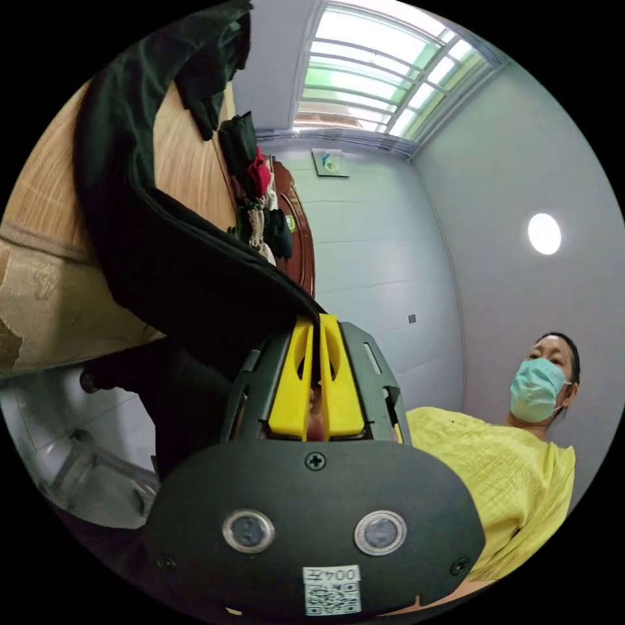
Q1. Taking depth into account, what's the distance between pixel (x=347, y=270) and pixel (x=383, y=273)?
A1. Approx. 0.56 meters

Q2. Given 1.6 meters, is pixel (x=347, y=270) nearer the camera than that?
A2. No

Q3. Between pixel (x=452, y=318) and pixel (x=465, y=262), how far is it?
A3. Approx. 1.04 meters

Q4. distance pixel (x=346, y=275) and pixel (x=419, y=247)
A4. Approx. 1.50 meters

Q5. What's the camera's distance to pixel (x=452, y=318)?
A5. Approx. 2.81 meters

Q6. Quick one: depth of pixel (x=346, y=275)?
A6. Approx. 2.36 meters

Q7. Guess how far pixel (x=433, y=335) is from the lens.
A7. Approx. 2.70 meters

